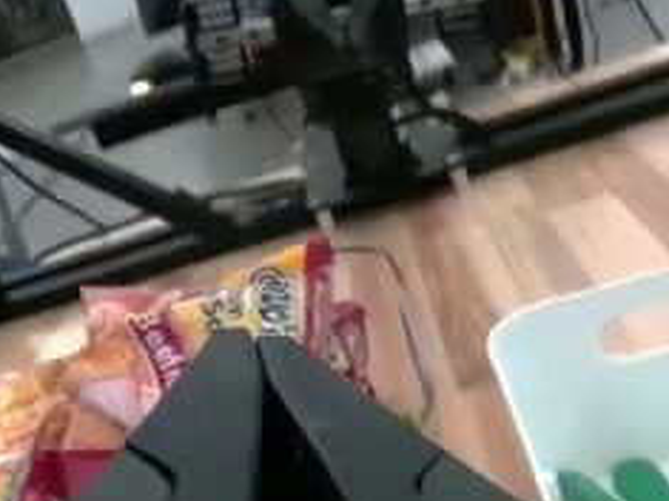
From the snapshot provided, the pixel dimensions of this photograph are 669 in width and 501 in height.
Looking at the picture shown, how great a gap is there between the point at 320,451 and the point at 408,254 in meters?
0.584

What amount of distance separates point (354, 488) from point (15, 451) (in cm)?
28.3

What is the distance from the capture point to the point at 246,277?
1.208ft

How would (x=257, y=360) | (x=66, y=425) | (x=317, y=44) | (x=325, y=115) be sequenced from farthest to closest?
1. (x=325, y=115)
2. (x=317, y=44)
3. (x=66, y=425)
4. (x=257, y=360)

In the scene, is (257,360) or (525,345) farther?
(525,345)

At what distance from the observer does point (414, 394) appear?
50.1cm

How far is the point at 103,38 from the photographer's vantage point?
471.6cm

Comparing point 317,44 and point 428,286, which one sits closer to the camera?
point 317,44

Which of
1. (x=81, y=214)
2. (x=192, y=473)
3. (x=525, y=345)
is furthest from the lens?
(x=81, y=214)

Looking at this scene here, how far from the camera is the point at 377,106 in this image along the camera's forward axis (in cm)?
72.0

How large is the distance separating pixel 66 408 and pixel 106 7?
4.708 meters

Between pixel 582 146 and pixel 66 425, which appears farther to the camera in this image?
pixel 582 146

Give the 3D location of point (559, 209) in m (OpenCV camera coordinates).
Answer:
(0.146, -0.028, 0.652)

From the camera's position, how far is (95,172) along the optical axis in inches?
29.32

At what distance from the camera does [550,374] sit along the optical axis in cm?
38.1

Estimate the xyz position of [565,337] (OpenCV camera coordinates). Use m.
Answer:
(0.086, 0.033, 0.377)

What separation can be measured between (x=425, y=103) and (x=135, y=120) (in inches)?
23.49

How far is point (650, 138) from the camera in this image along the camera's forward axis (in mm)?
717

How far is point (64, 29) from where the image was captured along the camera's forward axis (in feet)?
15.296

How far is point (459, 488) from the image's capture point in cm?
7.1

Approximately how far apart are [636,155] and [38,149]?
1.483ft

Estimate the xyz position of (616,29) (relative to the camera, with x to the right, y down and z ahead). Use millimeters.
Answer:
(1139, -916, 4046)

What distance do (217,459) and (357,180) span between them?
682 mm
